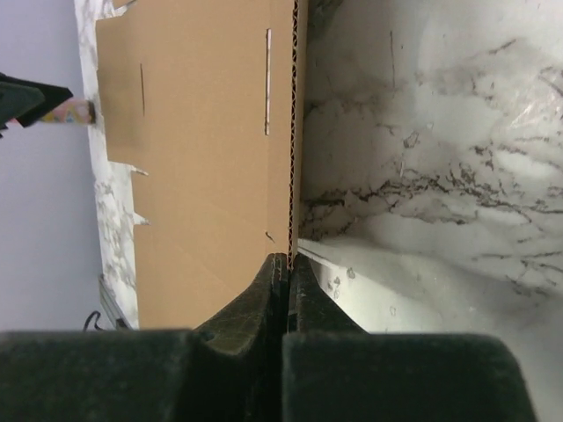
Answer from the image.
tool tip to the box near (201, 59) (cm): 21.5
